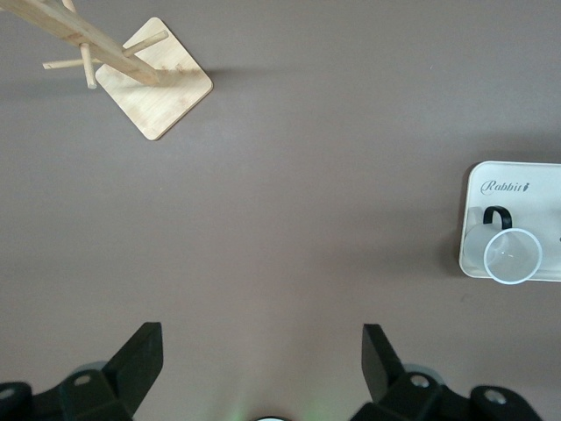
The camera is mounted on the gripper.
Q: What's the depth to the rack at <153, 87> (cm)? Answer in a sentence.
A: The z-distance from the camera to the rack at <153, 87> is 61.6 cm.
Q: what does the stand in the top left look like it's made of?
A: light wood
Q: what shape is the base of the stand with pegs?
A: square with rounded corners
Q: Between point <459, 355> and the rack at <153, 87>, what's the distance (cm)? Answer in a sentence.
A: A straight line from point <459, 355> to the rack at <153, 87> would be 78.6 cm long.
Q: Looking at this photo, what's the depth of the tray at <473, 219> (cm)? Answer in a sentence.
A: The scene depth at the tray at <473, 219> is 63.6 cm.
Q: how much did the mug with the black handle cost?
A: can't tell from the photo
